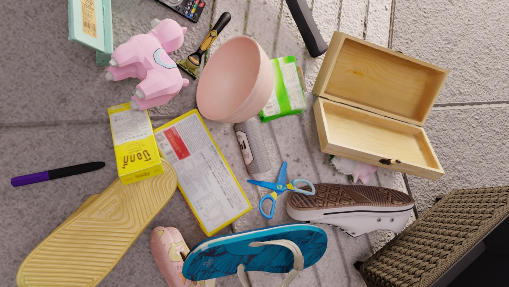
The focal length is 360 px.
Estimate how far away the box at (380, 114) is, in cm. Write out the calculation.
Edges: (334, 32), (441, 176)
Physical span across the line of sight ≈ 34.6 cm
Span in the image = √((441 − 334)² + (176 − 32)²) = 179 px
Distance = focal length × physical span ÷ span in the image = 360 × 34.6 ÷ 179 = 69.6 cm
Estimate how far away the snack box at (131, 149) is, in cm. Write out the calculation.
Edges: (122, 104), (142, 180)
Physical span across the line of sight ≈ 12.0 cm
Span in the image = √((142 − 122)² + (180 − 104)²) = 79 px
Distance = focal length × physical span ÷ span in the image = 360 × 12.0 ÷ 79 = 54.7 cm
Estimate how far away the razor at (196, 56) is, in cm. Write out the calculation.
Edges: (230, 15), (180, 69)
Physical span across the line of sight ≈ 13.2 cm
Span in the image = √((230 − 180)² + (69 − 15)²) = 74 px
Distance = focal length × physical span ÷ span in the image = 360 × 13.2 ÷ 74 = 64.2 cm
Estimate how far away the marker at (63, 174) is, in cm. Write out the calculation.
Edges: (10, 183), (105, 163)
Physical span across the line of sight ≈ 15.0 cm
Span in the image = √((105 − 10)² + (183 − 163)²) = 97 px
Distance = focal length × physical span ÷ span in the image = 360 × 15.0 ÷ 97 = 55.7 cm
